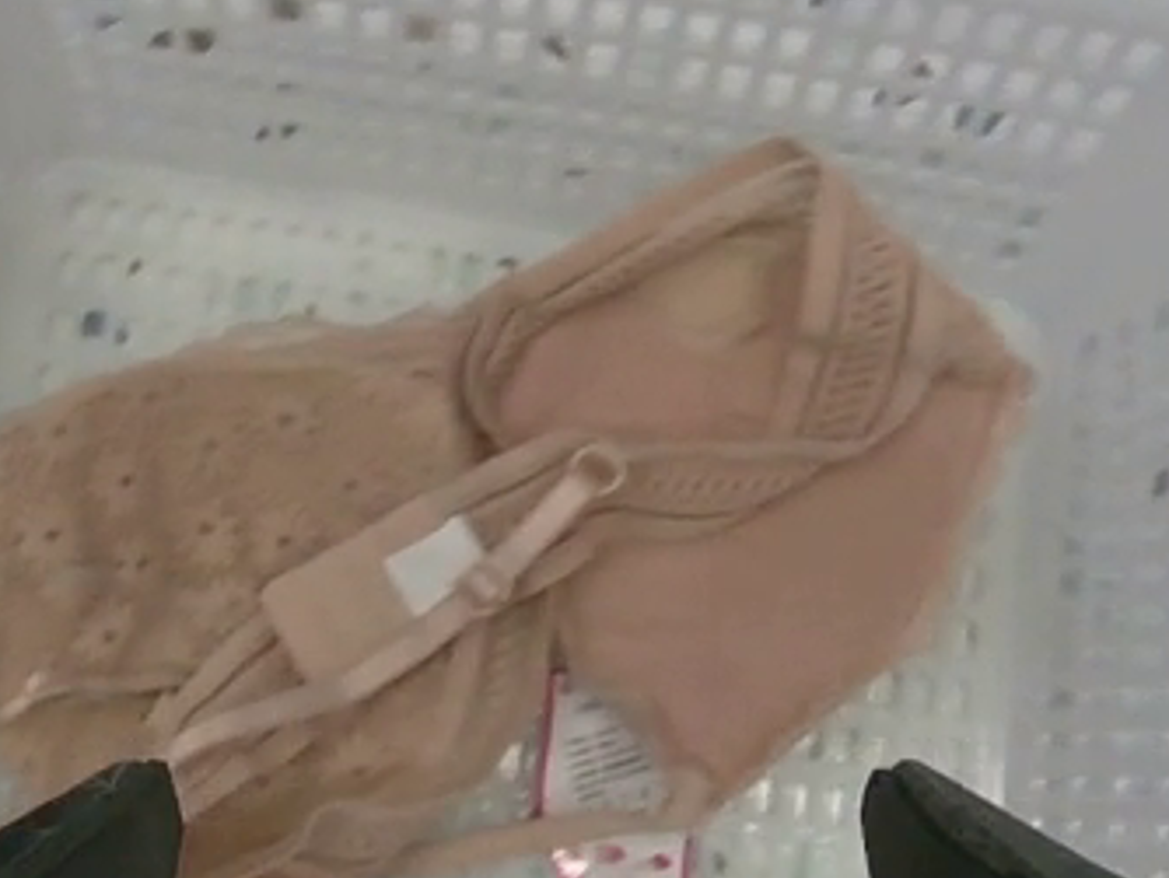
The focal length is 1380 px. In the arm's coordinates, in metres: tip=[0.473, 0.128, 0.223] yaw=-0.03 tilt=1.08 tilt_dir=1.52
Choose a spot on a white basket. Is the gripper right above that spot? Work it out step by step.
White basket: at (54, 68)
Where the gripper would land: (487, 851)
Error right in the picture ≈ -0.109 m
Error up in the picture ≈ 0.188 m
Picture right, in the arm's axes = (cos(yaw), sin(yaw)) = (cos(-0.03), sin(-0.03)) = (1.000, -0.030)
Picture up, in the arm's axes = (-sin(yaw), cos(yaw)) = (0.030, 1.000)
Move = error right × picture right + error up × picture up = -0.109 × (1.000, -0.030) + 0.188 × (0.030, 1.000) = (-0.103, 0.191) m
New position = tip + move = (0.473, 0.128) + (-0.103, 0.191) = (0.370, 0.319) m
Length of the move = √((-0.103)² + 0.191²) = 0.217 m
Lined up (within 0.02 m)? 0.217 ≥ 0.02, so no
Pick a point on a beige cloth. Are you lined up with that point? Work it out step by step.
Beige cloth: at (715, 435)
Where the gripper would land: (487, 851)
Error right in the picture ≈ 0.054 m
Error up in the picture ≈ 0.098 m
Picture right, in the arm's axes = (cos(yaw), sin(yaw)) = (cos(-0.03), sin(-0.03)) = (1.000, -0.030)
Picture up, in the arm's axes = (-sin(yaw), cos(yaw)) = (0.030, 1.000)
Move = error right × picture right + error up × picture up = 0.054 × (1.000, -0.030) + 0.098 × (0.030, 1.000) = (0.057, 0.096) m
New position = tip + move = (0.473, 0.128) + (0.057, 0.096) = (0.530, 0.224) m
Length of the move = √(0.057² + 0.096²) = 0.112 m
Lined up (within 0.02 m)? 0.112 ≥ 0.02, so no
